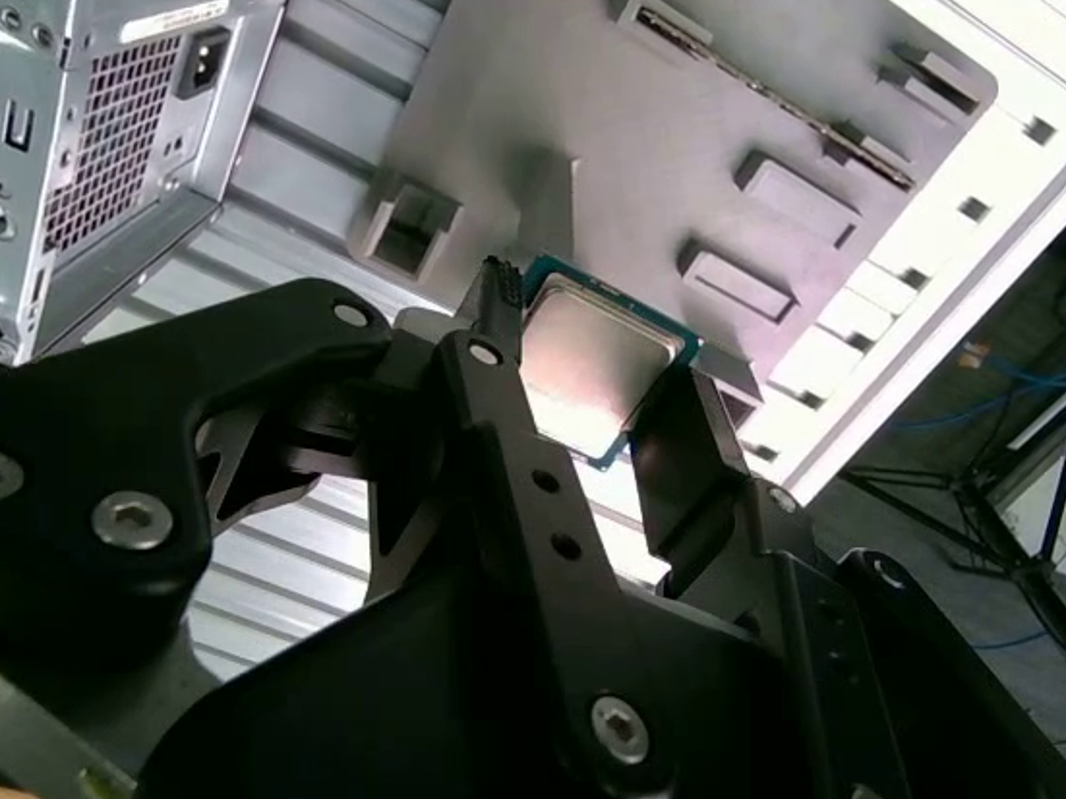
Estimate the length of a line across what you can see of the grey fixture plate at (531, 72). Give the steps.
Physical size ≈ 21.5 cm
Edge pixels: (420, 74), (898, 189)
Size in pixels = √((898 − 420)² + (189 − 74)²) = 492 px
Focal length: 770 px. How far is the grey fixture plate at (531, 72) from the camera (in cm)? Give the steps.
Distance = focal length × physical size / size in pixels = 770 × 21.5 / 492 = 33.6 cm
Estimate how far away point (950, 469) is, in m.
1.467
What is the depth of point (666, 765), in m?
0.064
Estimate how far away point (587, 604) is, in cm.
7.6
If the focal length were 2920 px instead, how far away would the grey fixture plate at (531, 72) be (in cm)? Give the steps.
Distance = focal length × physical size / size in pixels = 2920 × 21.5 / 492 = 127.6 cm
